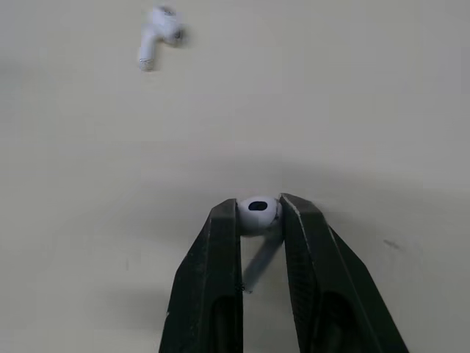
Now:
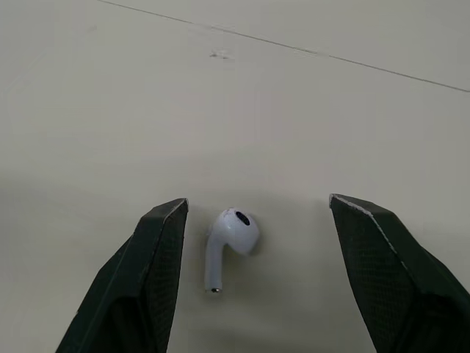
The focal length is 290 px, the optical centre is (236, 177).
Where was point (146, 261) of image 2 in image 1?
on the gripper
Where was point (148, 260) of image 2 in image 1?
on the gripper
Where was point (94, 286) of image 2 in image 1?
on the gripper
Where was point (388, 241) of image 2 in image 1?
on the gripper
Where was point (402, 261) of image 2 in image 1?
on the gripper
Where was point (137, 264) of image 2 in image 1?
on the gripper
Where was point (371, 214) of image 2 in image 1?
on the gripper
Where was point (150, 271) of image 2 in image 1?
on the gripper
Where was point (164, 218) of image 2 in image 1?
on the gripper
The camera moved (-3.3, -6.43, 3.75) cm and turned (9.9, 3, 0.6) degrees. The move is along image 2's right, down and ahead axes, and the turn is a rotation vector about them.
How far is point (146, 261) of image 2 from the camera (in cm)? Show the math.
Match in image 1: it moves with the camera, so can't triangulate
Depth ≈ 6.3 cm
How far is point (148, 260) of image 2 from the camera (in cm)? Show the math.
Match in image 1: it moves with the camera, so can't triangulate
Depth ≈ 6.3 cm
